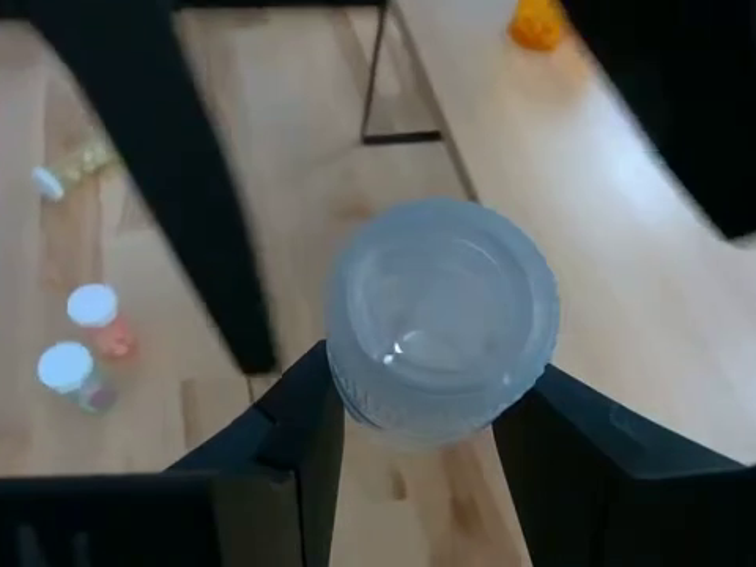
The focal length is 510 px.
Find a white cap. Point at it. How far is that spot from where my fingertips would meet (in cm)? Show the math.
Where the fingertips would meet: pixel (430, 366), depth ≈ 10.9 cm
White cap: pixel (65, 359), depth ≈ 27.9 cm
Forward = object depth - fingertip depth = 27.9 - 10.9 = 17.0 cm
Right of the fingertips ≈ -18.3 cm
Down from the fingertips ≈ 2.6 cm
Distance = sqrt(forward^2 + right^2 + down^2) = sqrt(17.0^2 + (-18.3)^2 + 2.6^2) = 25.1 cm
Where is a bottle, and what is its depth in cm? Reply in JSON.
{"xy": [93, 306], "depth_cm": 29.7}
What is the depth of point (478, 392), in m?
0.062
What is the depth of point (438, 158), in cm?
48.8
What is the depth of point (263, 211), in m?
0.424
